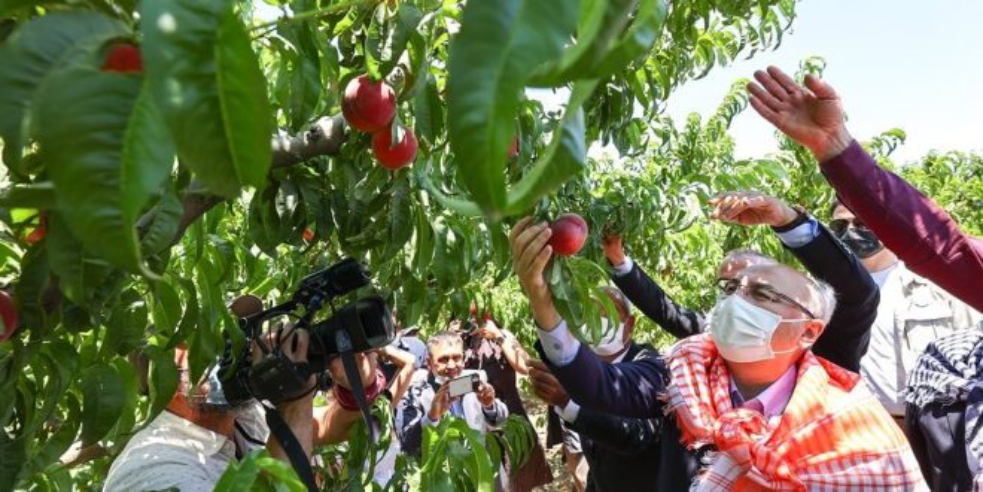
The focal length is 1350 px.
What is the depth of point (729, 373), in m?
2.13
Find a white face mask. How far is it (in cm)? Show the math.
Location: (745, 330)
Edge pixels: (711, 313), (790, 352)
Size in the image = √((790 − 711)² + (352 − 313)²) = 88 px
Actual size ≈ 13.6 cm
Depth = focal length × actual size ÷ size in the image = 1350 × 13.6 ÷ 88 = 208.6 cm
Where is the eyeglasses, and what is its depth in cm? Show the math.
Location: (760, 294)
Edge pixels: (717, 281), (816, 316)
Size in the image = √((816 − 717)² + (316 − 281)²) = 105 px
Actual size ≈ 16.6 cm
Depth = focal length × actual size ÷ size in the image = 1350 × 16.6 ÷ 105 = 213.4 cm
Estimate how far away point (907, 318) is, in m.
2.75
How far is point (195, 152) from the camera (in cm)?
104.1
